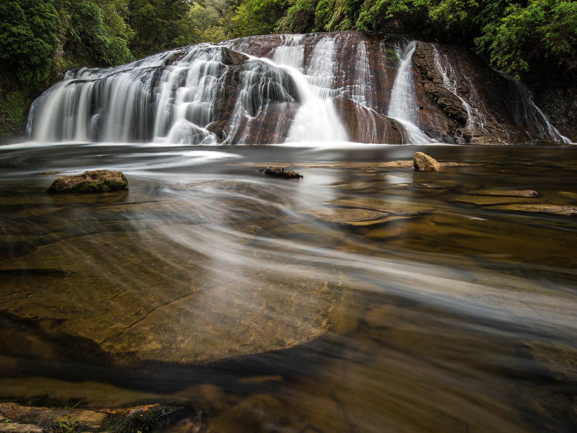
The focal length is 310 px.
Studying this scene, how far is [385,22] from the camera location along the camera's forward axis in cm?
1707

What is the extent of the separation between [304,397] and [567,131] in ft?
59.6

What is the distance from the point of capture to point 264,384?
1049mm

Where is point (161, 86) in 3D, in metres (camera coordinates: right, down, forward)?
(-5.40, -5.52, 13.16)

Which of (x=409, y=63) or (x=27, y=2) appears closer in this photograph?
(x=27, y=2)

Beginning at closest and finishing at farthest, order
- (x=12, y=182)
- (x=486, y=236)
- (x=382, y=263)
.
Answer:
(x=382, y=263) < (x=486, y=236) < (x=12, y=182)

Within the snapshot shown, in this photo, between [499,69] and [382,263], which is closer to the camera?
[382,263]

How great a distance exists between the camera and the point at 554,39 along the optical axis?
12.5 metres

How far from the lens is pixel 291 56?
16.0m

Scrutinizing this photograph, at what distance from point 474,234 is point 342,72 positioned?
13856mm

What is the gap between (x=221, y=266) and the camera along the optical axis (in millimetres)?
1924

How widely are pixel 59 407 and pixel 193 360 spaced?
40 centimetres

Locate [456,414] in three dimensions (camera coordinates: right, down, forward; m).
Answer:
(0.51, 0.61, 0.97)

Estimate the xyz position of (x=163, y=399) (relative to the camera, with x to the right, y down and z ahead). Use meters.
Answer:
(-0.39, 0.58, 0.98)

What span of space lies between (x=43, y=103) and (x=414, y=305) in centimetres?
1728

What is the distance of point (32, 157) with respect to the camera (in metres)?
8.87

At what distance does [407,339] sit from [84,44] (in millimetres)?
22302

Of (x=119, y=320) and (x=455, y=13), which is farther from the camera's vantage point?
(x=455, y=13)

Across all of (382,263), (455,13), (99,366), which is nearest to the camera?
(99,366)

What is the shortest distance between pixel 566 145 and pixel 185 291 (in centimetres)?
1558

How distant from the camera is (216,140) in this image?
1200 centimetres

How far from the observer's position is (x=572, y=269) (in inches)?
77.3

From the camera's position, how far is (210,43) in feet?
68.7
